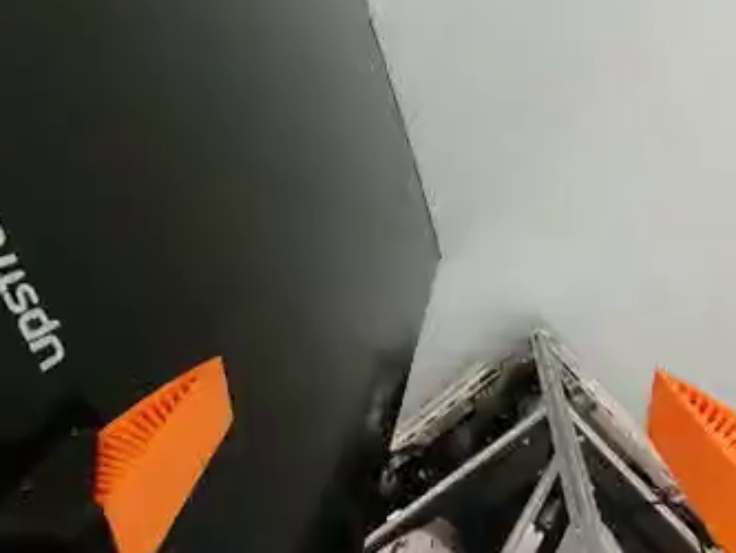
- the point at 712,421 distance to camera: 0.138 meters
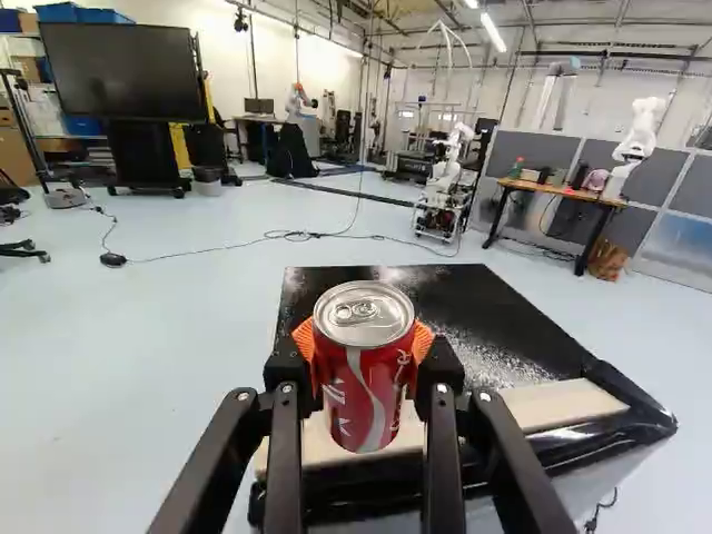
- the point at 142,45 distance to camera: 2.638 meters
